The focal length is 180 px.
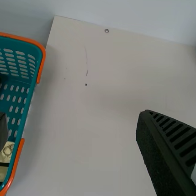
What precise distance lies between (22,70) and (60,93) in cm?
18.2

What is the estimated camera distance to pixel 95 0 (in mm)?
502

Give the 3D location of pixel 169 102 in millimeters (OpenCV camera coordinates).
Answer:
(199, 12, 514)

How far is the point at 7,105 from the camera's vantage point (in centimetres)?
54.5

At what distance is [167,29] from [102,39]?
0.688 ft

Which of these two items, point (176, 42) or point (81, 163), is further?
point (176, 42)

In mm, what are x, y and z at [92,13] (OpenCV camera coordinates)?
(-19, -257, 538)

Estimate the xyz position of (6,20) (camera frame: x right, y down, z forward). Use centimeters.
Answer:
(-31.1, -26.3, 57.7)

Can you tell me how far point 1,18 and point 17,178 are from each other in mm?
510

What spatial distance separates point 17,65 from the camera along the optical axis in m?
0.527

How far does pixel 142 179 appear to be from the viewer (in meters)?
0.411

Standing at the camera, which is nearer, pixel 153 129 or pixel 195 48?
pixel 153 129

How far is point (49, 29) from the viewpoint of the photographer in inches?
23.78

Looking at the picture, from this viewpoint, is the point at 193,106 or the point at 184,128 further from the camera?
the point at 193,106

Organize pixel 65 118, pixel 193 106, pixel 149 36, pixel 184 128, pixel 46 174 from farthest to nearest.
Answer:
pixel 149 36, pixel 193 106, pixel 65 118, pixel 46 174, pixel 184 128

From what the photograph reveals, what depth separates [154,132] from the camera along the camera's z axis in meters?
0.094

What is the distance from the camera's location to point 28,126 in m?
0.400

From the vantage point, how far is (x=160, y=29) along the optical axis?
577mm

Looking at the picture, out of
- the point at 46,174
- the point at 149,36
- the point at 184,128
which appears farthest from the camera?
the point at 149,36

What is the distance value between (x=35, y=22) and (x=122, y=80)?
352 mm

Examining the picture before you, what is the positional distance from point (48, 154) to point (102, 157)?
12.5 centimetres

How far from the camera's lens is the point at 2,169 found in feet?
1.403

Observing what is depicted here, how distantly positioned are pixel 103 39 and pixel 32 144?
36.5cm
